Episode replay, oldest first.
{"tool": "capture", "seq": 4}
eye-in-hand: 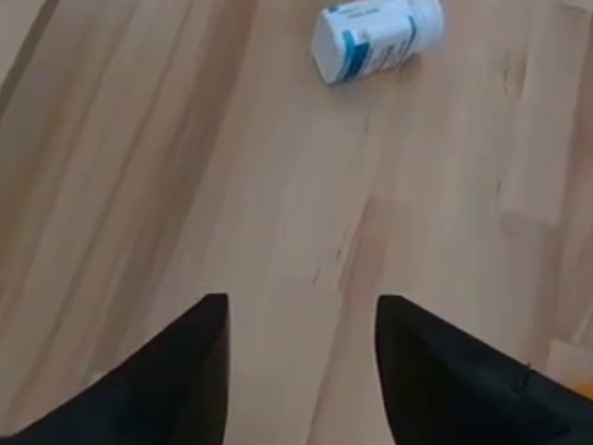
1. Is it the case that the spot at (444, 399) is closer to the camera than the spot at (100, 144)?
Yes.
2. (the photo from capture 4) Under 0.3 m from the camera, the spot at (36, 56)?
No.
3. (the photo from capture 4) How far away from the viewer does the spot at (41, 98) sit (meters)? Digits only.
0.397
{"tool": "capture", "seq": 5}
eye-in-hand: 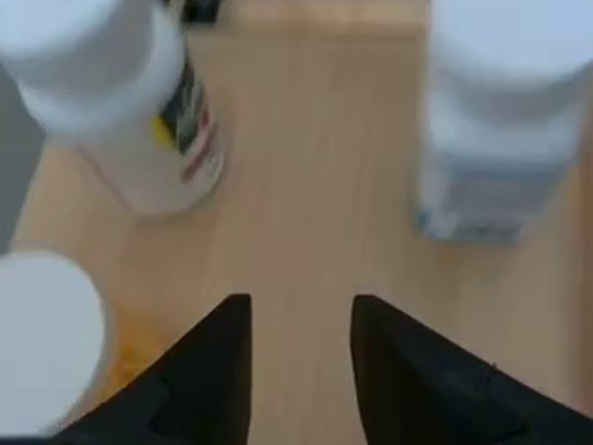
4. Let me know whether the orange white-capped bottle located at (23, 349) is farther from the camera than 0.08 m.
Yes.
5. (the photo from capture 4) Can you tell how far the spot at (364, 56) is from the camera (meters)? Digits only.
0.401
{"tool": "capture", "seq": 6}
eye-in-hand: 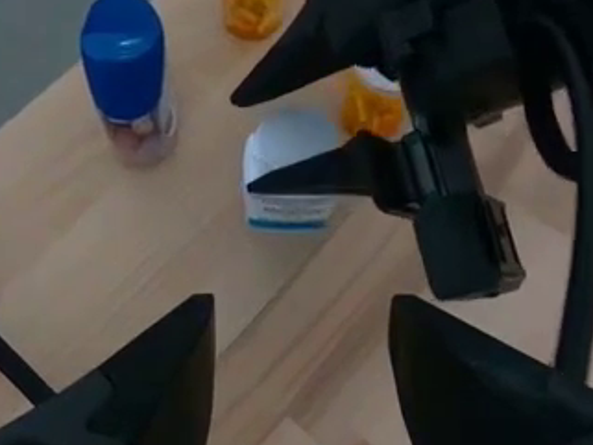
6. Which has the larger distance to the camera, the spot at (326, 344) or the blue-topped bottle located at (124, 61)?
spot at (326, 344)
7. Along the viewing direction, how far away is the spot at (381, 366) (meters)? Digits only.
0.477
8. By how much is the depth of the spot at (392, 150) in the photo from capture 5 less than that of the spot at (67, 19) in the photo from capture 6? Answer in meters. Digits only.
1.277
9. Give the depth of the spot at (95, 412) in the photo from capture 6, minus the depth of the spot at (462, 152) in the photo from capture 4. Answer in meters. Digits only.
-0.371
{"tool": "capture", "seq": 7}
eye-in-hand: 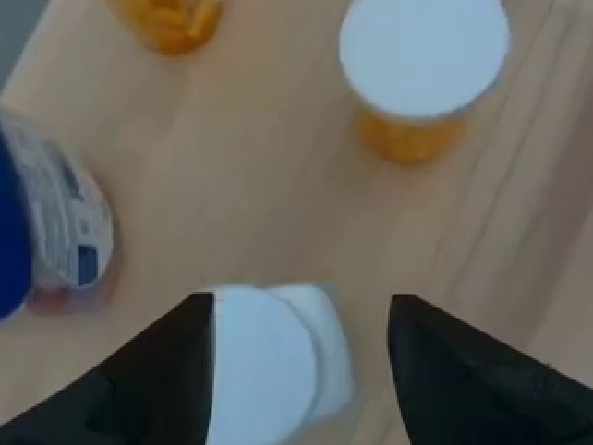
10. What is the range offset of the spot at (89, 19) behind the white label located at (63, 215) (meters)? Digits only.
0.063
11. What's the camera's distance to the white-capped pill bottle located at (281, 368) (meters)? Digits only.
0.137
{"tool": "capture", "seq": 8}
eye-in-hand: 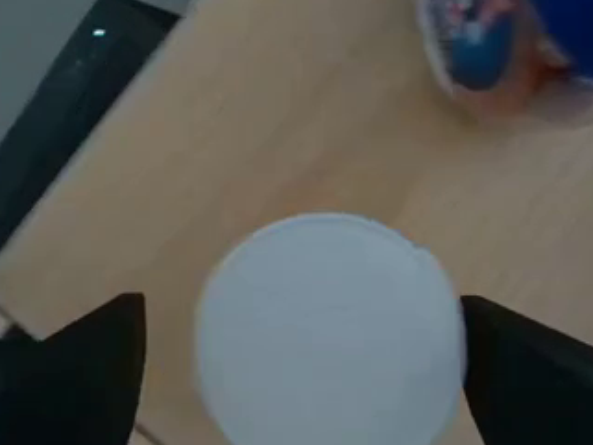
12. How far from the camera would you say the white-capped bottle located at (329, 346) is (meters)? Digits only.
0.094
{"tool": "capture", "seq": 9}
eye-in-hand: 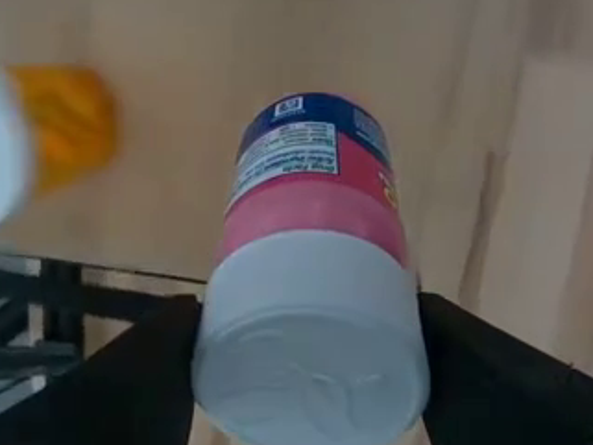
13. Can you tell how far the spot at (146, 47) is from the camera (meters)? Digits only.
0.196
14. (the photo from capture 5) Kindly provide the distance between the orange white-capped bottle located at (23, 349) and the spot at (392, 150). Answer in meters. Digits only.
0.139
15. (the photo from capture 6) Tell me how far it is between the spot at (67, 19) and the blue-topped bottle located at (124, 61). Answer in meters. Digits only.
1.390
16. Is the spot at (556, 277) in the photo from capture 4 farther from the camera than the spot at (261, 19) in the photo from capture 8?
Yes.
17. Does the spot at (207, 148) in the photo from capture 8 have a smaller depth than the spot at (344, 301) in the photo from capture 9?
No.
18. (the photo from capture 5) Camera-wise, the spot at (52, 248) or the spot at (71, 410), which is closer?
spot at (71, 410)
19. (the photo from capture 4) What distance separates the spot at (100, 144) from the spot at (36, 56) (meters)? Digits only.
0.083
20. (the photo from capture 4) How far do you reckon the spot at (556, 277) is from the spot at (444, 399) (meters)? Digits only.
0.371
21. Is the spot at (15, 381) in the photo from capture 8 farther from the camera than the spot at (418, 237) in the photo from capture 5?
No.
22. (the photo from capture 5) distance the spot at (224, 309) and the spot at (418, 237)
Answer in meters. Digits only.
0.117
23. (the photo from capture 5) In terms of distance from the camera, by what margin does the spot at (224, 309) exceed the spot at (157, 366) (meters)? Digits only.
0.022
